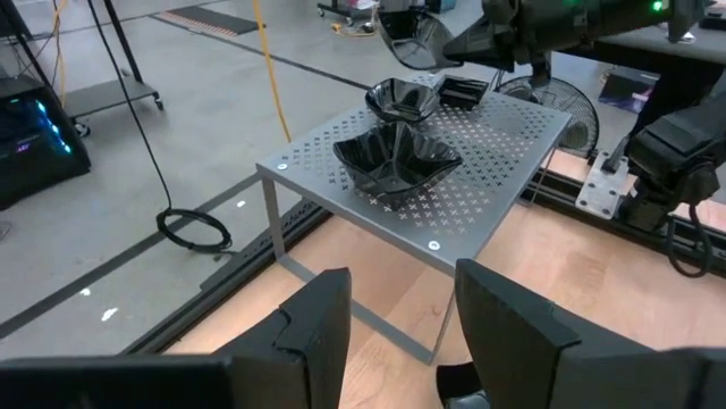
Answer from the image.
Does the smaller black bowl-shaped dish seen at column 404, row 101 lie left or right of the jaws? Right
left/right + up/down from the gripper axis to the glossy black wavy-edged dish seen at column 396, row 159 Right 0.019 m / down 0.024 m
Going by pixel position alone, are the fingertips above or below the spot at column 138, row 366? Above
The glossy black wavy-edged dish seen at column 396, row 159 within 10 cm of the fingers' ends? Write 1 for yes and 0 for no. 0
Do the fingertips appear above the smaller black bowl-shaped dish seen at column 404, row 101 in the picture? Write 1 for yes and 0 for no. 0
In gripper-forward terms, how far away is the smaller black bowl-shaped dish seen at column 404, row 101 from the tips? 0.328 m
